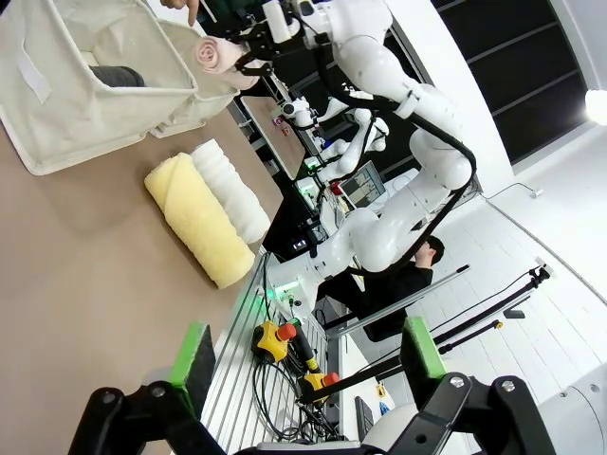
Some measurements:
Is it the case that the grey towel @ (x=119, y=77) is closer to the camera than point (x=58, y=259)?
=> No
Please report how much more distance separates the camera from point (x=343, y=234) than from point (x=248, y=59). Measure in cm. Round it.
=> 44 centimeters
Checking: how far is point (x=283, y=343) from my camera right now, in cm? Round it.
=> 81 centimeters
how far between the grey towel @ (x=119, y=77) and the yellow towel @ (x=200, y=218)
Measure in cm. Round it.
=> 24 centimeters
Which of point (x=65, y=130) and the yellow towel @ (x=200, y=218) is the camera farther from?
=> The yellow towel @ (x=200, y=218)
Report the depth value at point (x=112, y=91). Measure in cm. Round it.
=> 28 centimeters
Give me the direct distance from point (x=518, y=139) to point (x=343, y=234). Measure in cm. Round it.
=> 464 centimeters
